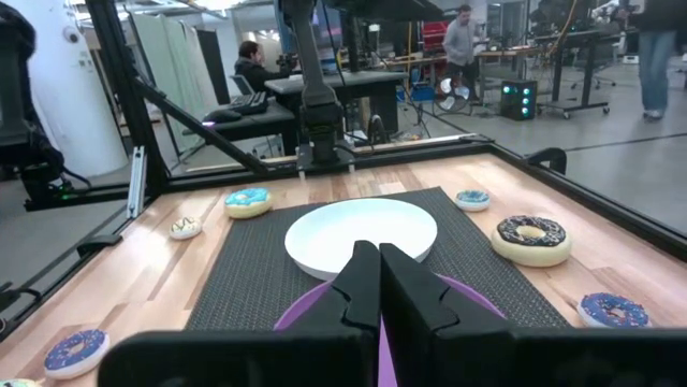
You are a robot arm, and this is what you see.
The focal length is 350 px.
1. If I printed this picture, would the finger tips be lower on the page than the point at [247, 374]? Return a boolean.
false
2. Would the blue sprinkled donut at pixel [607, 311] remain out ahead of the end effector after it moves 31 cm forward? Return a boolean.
false
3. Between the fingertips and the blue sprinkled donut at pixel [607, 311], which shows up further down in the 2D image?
the blue sprinkled donut at pixel [607, 311]
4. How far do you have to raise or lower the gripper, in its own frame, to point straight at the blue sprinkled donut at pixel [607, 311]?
14.1 cm down
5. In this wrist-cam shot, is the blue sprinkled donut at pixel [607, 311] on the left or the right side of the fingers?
right
